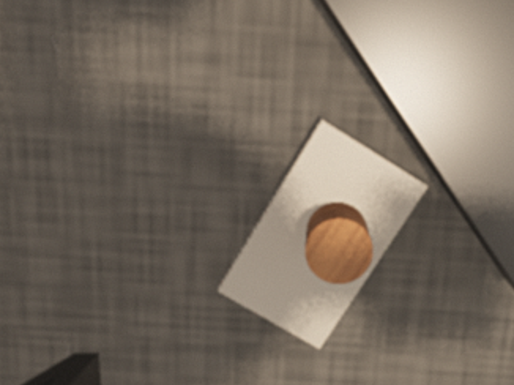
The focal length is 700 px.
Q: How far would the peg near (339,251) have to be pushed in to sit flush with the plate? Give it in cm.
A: 2.7
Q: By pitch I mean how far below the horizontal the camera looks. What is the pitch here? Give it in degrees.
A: 78
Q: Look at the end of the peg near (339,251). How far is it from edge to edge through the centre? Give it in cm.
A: 2.3
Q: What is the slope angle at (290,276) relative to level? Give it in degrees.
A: 0
